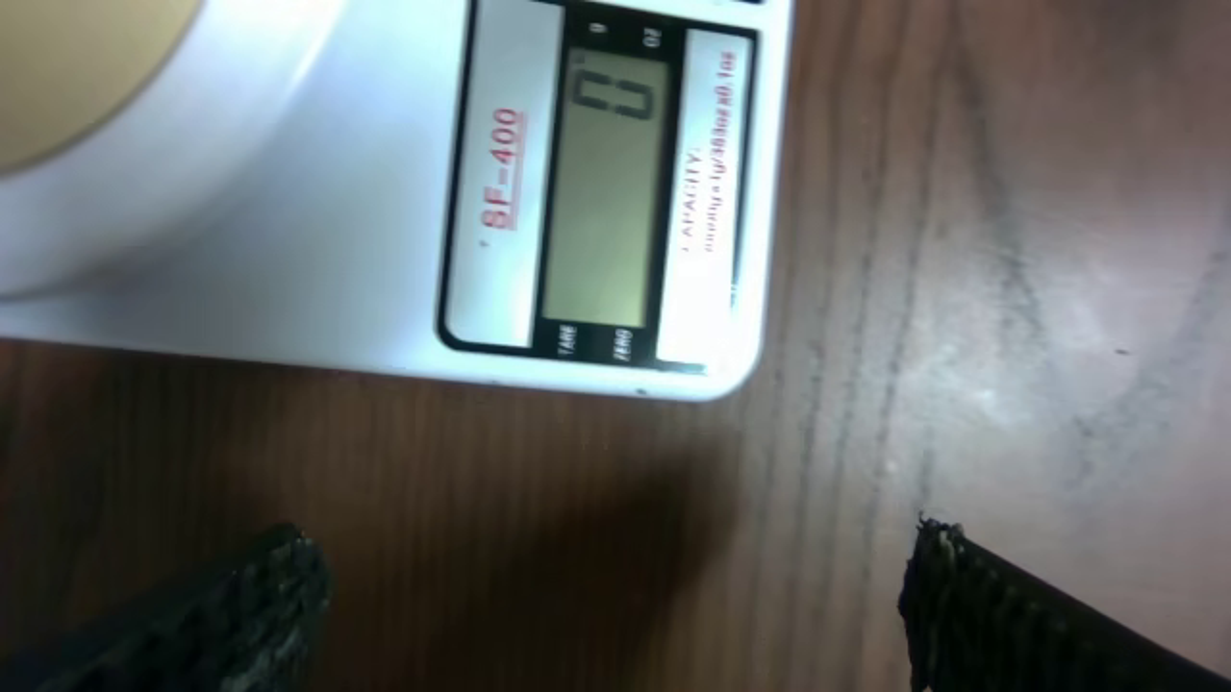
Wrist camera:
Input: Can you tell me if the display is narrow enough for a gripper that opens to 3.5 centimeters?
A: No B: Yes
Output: B
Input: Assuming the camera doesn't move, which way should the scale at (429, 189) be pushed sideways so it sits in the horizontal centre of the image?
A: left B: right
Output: B
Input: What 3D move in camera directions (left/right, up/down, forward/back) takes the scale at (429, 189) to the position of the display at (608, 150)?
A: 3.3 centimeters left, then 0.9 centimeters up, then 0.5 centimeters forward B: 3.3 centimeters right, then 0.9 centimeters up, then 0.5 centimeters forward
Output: B
